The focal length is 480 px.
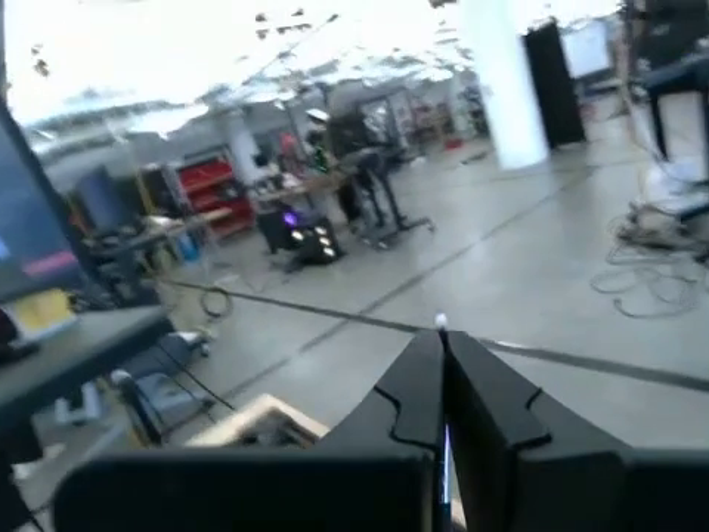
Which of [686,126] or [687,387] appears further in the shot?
[686,126]

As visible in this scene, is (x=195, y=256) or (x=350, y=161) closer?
(x=350, y=161)

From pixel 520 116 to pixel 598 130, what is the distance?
4.181 ft

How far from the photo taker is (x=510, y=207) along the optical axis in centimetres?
474.2

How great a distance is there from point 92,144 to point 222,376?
12.124 ft

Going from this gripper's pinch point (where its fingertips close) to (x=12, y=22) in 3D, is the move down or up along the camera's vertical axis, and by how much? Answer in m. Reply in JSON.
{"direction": "up", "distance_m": 1.436}

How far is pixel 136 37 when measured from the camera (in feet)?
17.088

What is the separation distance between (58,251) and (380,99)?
5896 mm

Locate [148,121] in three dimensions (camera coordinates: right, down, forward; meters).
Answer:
(-2.342, -1.649, 5.707)

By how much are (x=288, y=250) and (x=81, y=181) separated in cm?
230.3

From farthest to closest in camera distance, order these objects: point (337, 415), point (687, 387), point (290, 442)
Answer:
point (337, 415) → point (687, 387) → point (290, 442)

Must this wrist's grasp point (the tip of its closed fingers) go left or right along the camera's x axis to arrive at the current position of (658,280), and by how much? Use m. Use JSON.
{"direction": "right", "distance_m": 1.615}

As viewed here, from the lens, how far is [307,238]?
527.4 centimetres

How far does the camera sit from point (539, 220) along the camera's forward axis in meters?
4.043

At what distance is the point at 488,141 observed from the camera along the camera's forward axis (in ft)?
21.255

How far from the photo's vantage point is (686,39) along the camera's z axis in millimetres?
2547

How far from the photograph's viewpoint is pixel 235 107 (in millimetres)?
5913

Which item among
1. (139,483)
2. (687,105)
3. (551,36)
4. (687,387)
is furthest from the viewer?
(551,36)

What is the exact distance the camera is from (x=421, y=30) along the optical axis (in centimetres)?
608.5

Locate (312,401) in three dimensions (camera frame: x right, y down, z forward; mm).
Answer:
(-215, 710, 2545)

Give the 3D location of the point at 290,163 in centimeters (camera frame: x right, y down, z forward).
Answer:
(-79.5, -129.6, 616.2)

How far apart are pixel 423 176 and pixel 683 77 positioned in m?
4.447

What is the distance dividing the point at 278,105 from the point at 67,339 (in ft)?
17.797

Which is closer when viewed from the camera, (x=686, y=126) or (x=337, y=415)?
(x=337, y=415)

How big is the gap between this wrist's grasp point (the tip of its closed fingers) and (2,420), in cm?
91.2

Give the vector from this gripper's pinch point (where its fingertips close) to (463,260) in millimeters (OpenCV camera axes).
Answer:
(853, -60, 3672)

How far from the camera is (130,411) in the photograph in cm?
136.7
